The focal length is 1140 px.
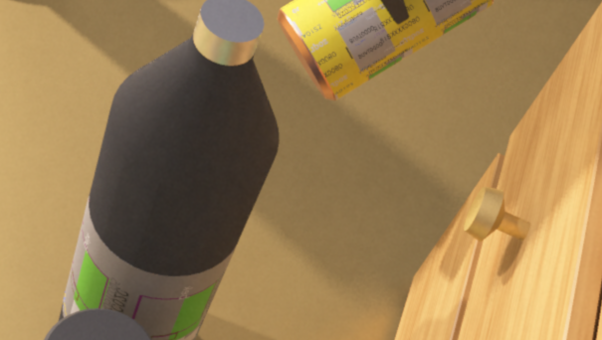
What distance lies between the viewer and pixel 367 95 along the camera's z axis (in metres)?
0.96

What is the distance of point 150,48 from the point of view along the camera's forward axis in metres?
0.92

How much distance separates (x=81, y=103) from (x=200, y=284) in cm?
28.2

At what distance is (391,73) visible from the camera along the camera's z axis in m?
0.98

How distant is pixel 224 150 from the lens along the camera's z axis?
0.55 meters

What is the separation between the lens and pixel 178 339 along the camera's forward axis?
686 mm

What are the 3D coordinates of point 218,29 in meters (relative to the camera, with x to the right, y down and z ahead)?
(-0.037, -0.064, 0.517)

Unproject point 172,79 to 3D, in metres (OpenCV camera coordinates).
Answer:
(-0.061, -0.043, 0.542)

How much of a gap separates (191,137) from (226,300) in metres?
0.28

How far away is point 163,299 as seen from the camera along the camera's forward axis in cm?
63.5

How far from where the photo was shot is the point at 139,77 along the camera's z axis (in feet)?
1.86

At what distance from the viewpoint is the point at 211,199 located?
22.16 inches
